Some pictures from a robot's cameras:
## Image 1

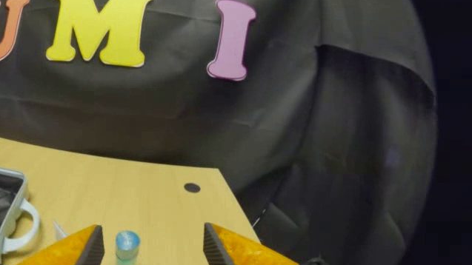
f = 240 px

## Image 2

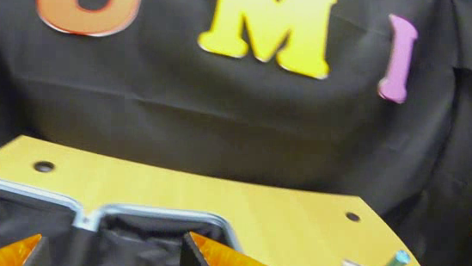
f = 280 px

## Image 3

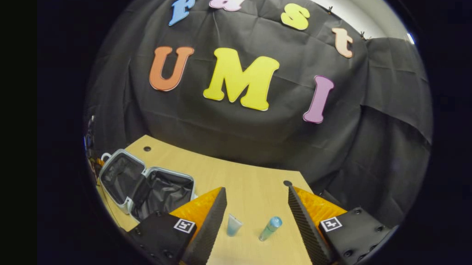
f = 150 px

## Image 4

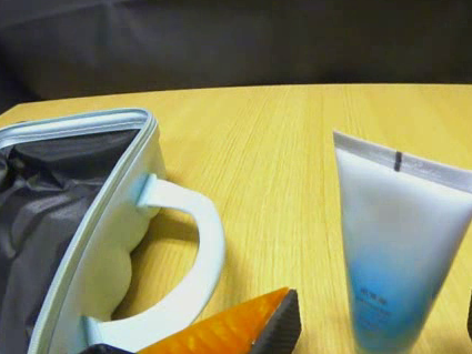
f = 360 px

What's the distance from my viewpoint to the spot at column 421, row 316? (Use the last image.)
Looking through the camera, the spot at column 421, row 316 is about 107 millimeters away.
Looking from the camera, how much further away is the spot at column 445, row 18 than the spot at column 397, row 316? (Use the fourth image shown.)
Relative to the spot at column 397, row 316, the spot at column 445, row 18 is further back by 328 millimeters.
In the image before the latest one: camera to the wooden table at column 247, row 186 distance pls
The wooden table at column 247, row 186 lies at roughly 656 millimeters from the camera.
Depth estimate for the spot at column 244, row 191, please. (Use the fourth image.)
The spot at column 244, row 191 appears at a camera distance of 299 millimeters.
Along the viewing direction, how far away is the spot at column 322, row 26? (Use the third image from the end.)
The picture puts the spot at column 322, row 26 at a depth of 683 millimeters.
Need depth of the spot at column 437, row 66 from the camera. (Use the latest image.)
Measured from the camera, the spot at column 437, row 66 is 483 millimeters away.
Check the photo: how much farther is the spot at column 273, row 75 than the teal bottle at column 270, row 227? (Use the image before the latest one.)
With the teal bottle at column 270, row 227 set to zero depth, the spot at column 273, row 75 sits at 374 millimeters.
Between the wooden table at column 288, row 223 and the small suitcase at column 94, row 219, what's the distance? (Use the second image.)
Between the wooden table at column 288, row 223 and the small suitcase at column 94, row 219, the distance is 432 millimeters.
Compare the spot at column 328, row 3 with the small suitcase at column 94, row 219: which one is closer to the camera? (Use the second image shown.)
When the spot at column 328, row 3 and the small suitcase at column 94, row 219 are compared by distance to the camera, the closer is the small suitcase at column 94, row 219.
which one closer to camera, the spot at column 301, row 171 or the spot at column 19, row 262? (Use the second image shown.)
Between the spot at column 301, row 171 and the spot at column 19, row 262, the one more in the foreground is the spot at column 19, row 262.
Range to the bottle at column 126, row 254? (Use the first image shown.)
The camera sees the bottle at column 126, row 254 at a depth of 267 millimeters.
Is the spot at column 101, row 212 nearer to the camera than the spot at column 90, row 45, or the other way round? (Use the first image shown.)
The nearer to the camera, of the spot at column 90, row 45 and the spot at column 101, row 212, is the spot at column 101, row 212.
